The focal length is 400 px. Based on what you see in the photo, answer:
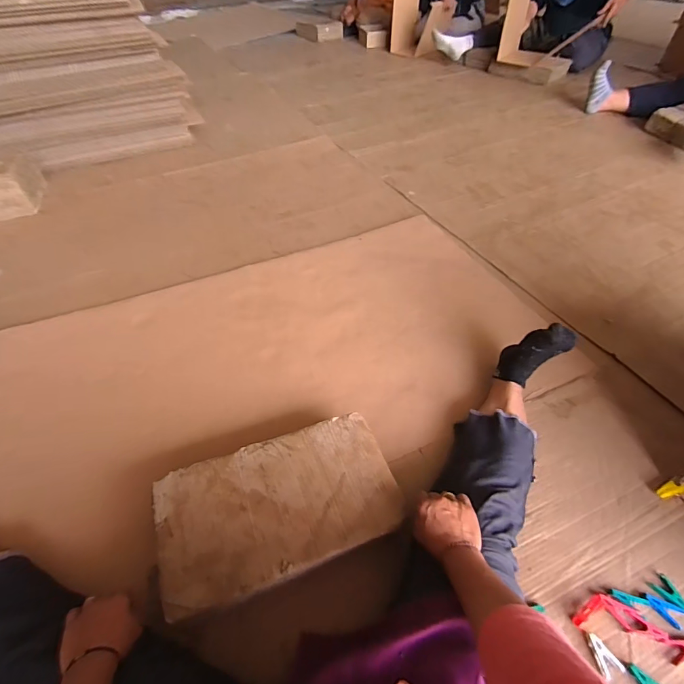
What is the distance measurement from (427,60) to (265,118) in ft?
3.43

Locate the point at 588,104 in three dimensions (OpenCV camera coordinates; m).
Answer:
(1.008, -0.969, 1.674)

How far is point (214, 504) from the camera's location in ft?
2.02

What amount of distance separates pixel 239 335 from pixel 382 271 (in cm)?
42.3

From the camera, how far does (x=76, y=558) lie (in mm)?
677

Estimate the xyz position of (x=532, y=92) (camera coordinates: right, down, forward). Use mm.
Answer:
(877, -1150, 1887)

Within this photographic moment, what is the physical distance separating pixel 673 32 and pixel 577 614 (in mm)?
2408

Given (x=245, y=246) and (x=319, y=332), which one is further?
(x=245, y=246)

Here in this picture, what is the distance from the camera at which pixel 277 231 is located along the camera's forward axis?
4.215ft

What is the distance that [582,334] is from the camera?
3.197 ft

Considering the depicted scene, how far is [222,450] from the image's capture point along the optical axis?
811 millimetres

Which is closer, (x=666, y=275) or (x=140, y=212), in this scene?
(x=666, y=275)

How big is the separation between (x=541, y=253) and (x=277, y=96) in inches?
59.52

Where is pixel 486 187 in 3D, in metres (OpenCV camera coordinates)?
(0.501, -0.534, 1.404)

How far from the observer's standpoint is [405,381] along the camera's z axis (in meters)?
0.87

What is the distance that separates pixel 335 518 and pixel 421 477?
19.4cm

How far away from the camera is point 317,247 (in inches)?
47.90

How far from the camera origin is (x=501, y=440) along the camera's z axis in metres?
0.69

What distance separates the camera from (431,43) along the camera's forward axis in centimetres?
207.2

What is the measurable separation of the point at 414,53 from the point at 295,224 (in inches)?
62.67

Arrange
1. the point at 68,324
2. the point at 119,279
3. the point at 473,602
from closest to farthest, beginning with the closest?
the point at 473,602
the point at 68,324
the point at 119,279

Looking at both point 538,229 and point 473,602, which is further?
point 538,229

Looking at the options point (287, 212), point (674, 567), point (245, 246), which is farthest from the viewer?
point (287, 212)
